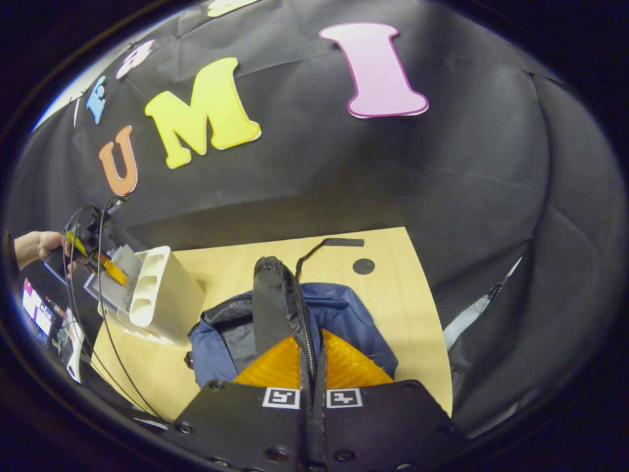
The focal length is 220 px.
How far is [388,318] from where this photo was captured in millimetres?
387

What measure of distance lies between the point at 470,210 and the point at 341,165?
0.381 metres

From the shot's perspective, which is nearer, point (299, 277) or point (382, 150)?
point (382, 150)

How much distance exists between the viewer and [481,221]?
0.490 metres

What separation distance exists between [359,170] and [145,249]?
1.008 metres

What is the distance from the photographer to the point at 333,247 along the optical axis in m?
0.608

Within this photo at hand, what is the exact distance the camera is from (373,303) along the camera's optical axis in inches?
16.91

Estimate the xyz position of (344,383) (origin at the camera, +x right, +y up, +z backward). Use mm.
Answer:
(14, -74, -75)

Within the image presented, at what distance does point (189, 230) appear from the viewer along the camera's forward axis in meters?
0.706

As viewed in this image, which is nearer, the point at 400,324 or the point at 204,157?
the point at 400,324

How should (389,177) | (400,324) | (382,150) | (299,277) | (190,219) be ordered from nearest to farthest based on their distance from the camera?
(400,324), (382,150), (389,177), (299,277), (190,219)

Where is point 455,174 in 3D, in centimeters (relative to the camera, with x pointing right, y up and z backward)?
(34.6, 18.3, -43.2)

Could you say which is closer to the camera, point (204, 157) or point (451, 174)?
point (451, 174)

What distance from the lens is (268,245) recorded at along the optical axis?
0.684 meters

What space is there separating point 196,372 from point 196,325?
0.133 metres

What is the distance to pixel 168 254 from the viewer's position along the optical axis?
0.443 m

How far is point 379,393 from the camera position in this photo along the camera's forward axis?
6.0cm

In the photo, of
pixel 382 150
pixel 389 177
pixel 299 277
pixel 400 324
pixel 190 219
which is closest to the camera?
pixel 400 324

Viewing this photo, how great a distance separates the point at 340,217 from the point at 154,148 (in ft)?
2.183

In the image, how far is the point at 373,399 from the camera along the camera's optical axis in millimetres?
56

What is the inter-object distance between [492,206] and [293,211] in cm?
57.5

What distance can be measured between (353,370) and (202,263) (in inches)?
28.96

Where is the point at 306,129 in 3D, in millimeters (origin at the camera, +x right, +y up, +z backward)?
(-16, 270, -429)
